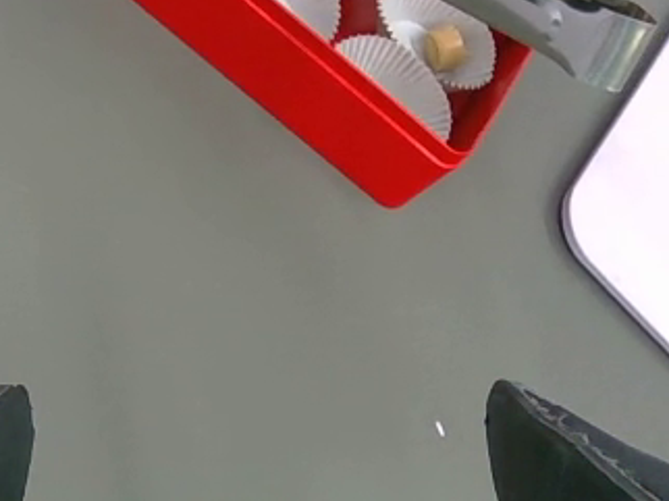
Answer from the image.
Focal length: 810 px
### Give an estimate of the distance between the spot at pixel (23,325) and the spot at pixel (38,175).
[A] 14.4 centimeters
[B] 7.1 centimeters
B

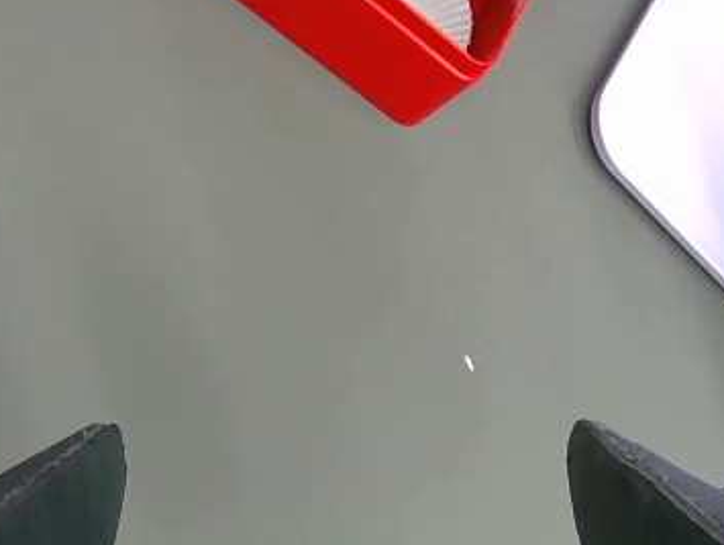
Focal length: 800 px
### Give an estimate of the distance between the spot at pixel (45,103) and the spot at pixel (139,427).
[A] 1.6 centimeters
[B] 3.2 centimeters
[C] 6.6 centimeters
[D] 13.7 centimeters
D

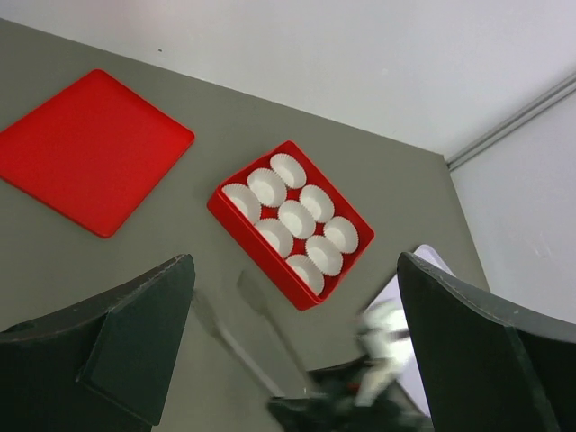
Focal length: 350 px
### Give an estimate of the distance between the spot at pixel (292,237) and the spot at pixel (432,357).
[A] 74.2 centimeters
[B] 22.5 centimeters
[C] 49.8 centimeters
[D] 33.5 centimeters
C

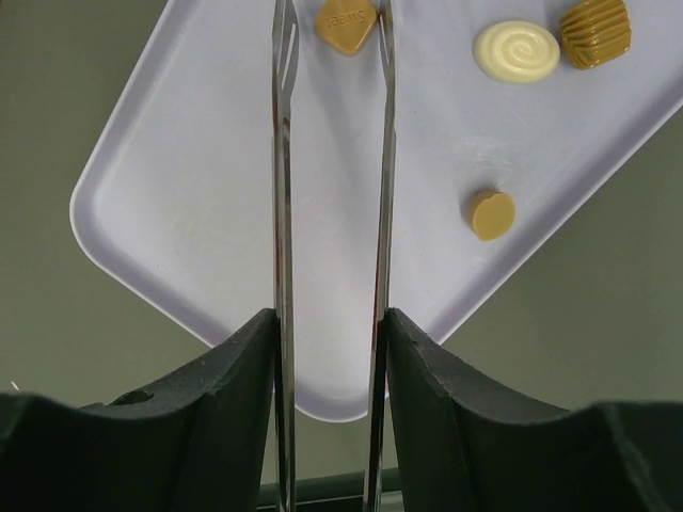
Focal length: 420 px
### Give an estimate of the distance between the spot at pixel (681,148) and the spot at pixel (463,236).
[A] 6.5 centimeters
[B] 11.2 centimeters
B

